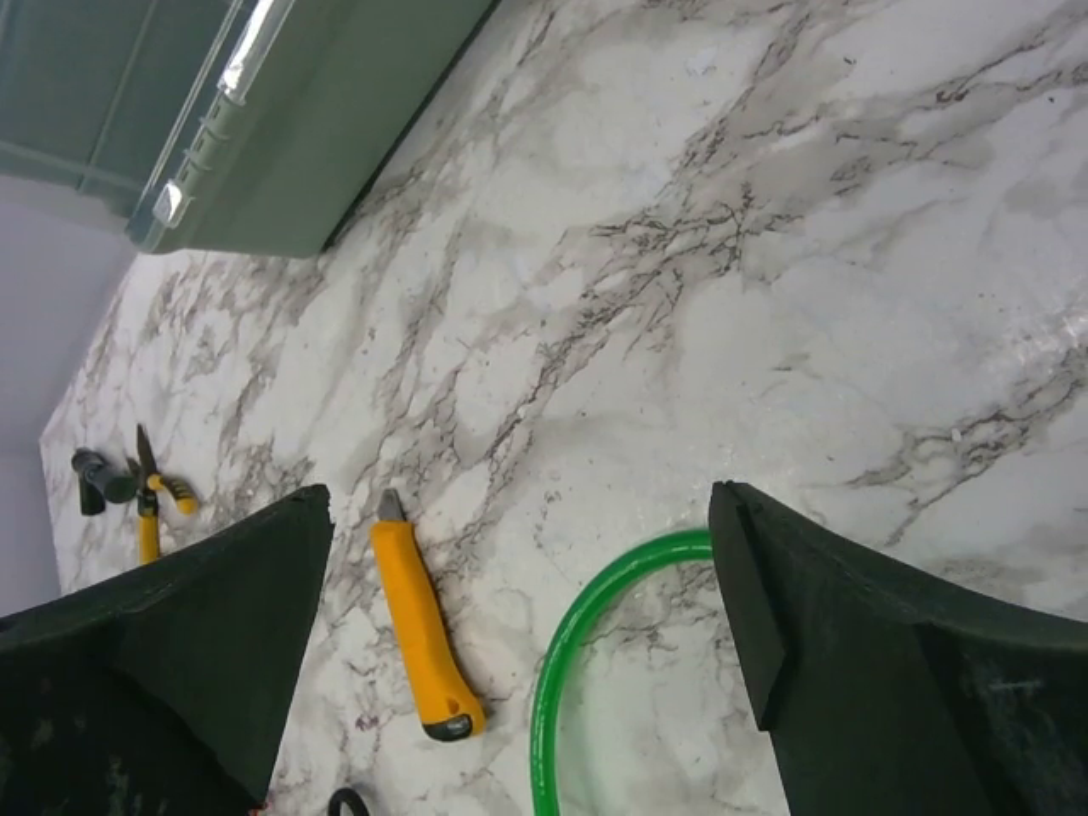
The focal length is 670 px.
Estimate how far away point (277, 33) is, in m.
0.289
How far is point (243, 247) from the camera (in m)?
0.404
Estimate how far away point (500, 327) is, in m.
0.348
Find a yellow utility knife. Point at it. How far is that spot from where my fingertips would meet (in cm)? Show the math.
Where the fingertips would meet: at (522, 500), depth ≈ 14.9 cm
Yellow utility knife: at (451, 713), depth ≈ 33.3 cm
Forward = object depth - fingertip depth = 33.3 - 14.9 = 18.4 cm
Right of the fingertips ≈ -4.3 cm
Down from the fingertips ≈ 13.1 cm
Distance = √(forward² + right² + down²) = √(18.4² + (-4.3)² + 13.1²) = 23.0 cm
